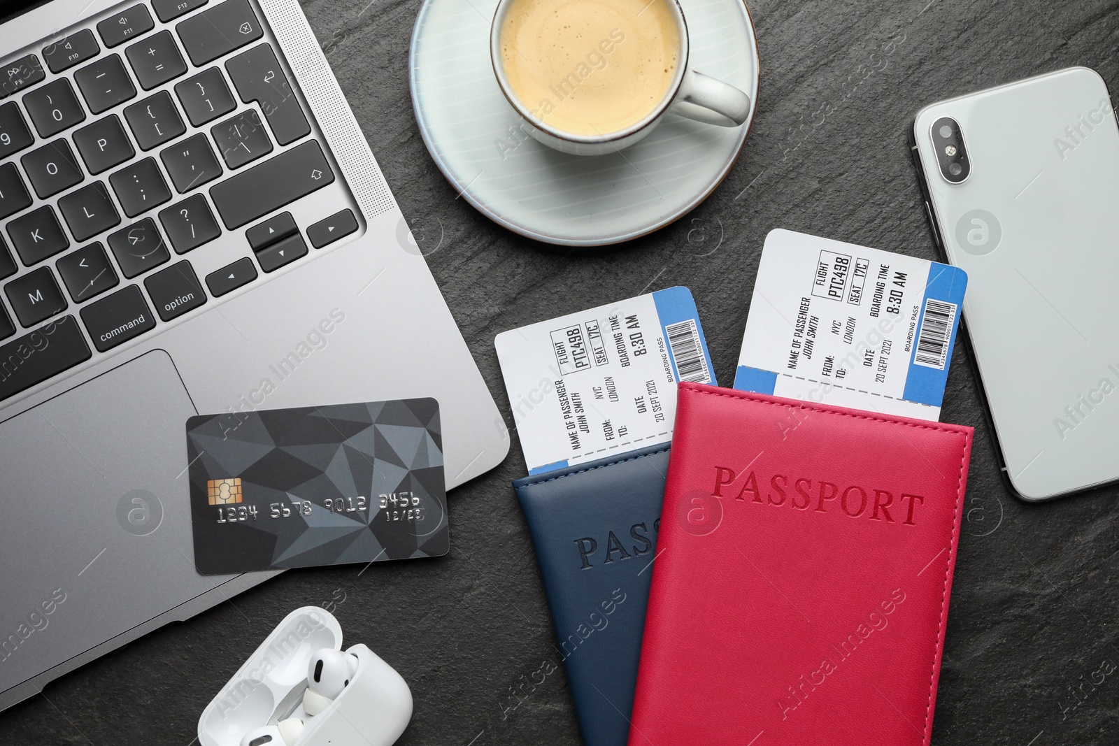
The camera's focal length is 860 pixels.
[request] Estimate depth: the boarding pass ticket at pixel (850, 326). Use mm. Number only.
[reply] 308
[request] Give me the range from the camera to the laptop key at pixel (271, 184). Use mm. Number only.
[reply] 281
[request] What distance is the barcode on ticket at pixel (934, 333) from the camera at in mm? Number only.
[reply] 307
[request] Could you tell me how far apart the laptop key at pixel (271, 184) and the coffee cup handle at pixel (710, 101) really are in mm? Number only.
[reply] 144
